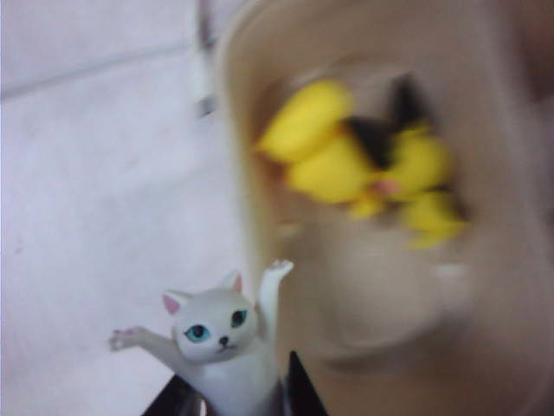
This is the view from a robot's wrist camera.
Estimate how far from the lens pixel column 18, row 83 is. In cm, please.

About 20.1 centimetres

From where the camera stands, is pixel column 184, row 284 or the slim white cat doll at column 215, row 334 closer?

The slim white cat doll at column 215, row 334

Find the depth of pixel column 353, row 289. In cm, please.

About 19.1 centimetres

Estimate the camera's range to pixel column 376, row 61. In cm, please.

About 19.7 centimetres

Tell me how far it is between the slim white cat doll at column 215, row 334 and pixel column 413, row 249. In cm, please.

About 13.2 centimetres

